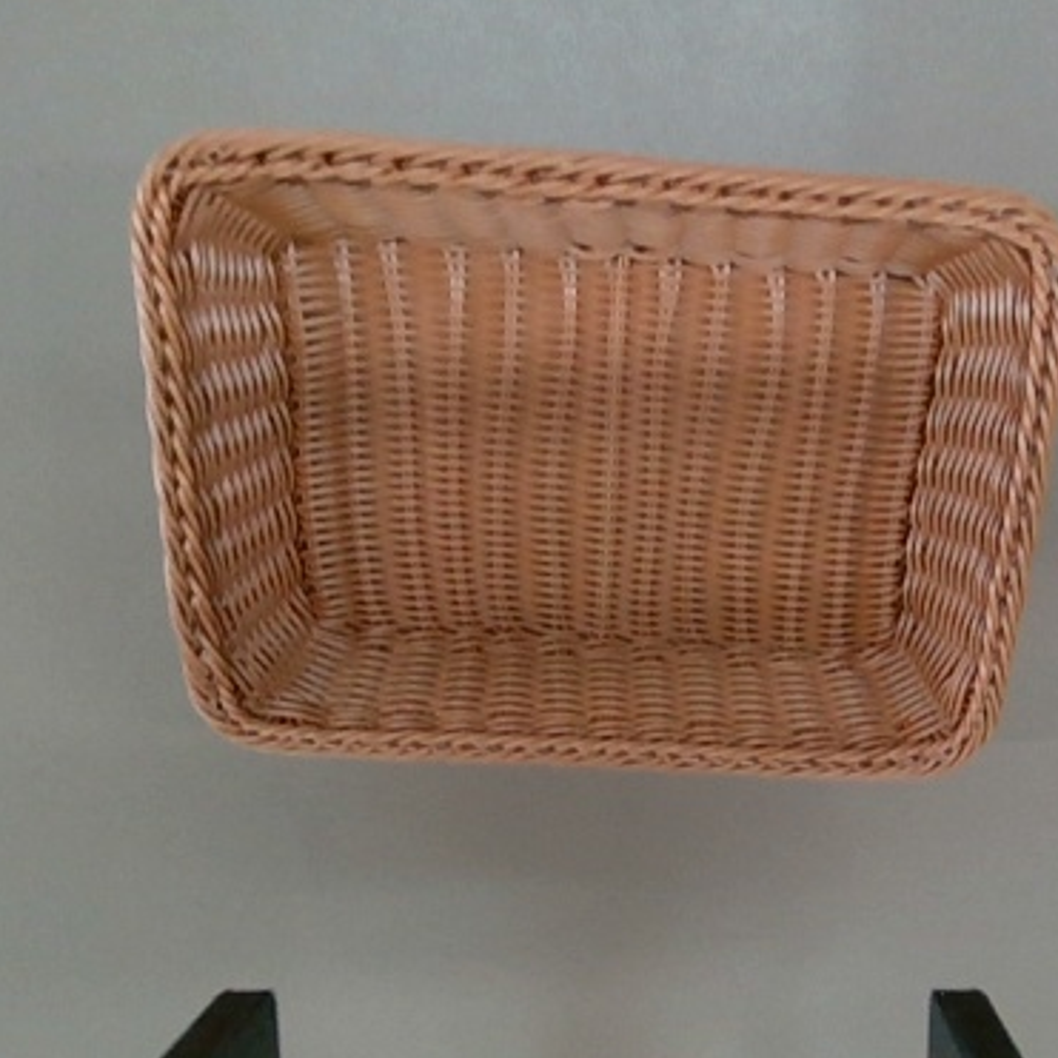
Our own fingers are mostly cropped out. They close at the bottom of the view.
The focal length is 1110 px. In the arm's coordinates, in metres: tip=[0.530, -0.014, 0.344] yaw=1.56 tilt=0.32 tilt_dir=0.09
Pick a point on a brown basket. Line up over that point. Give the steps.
Brown basket: pixel (563, 457)
Where the gripper would land: (621, 428)
Gap right in the image ≈ -0.026 m
Gap up in the image ≈ -0.012 m
Image right, in the arm's axes = (cos(yaw), sin(yaw)) = (cos(1.56), sin(1.56)) = (0.011, 1.000)
Image up, in the arm's axes = (-sin(yaw), cos(yaw)) = (-1.000, 0.011)
Move = gap right * image right + gap up * image up = -0.026 * (0.011, 1.000) + (-0.012) * (-1.000, 0.011) = (0.012, -0.026) m
Target = tip + move = (0.530, -0.014) + (0.012, -0.026) = (0.542, -0.040) m
Length of the move = sqrt(0.012^2 + (-0.026)^2) = 0.029 m
Lined up before moving (within 0.02 m)? 0.029 >= 0.02, so no
